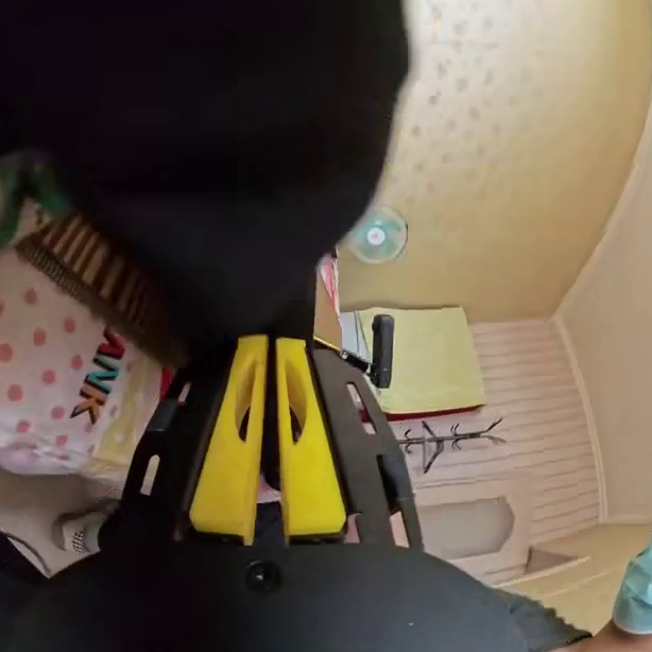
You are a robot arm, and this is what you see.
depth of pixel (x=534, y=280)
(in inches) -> 105.9 inches.
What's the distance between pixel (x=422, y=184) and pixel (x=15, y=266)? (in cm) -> 216.2 centimetres.
